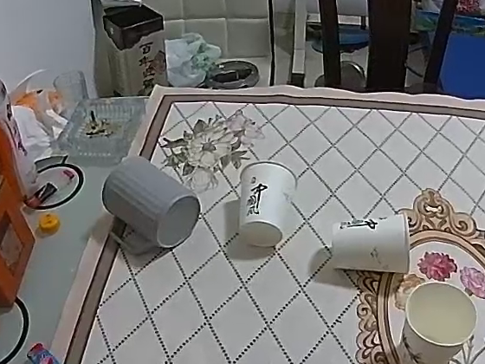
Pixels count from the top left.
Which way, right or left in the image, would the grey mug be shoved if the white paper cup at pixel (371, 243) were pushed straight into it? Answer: left
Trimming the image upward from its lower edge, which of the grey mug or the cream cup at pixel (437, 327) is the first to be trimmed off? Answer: the cream cup
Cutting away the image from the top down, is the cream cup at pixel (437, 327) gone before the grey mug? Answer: no
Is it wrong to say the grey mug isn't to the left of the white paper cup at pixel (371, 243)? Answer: yes
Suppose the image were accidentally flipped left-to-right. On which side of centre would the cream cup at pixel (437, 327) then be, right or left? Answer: left
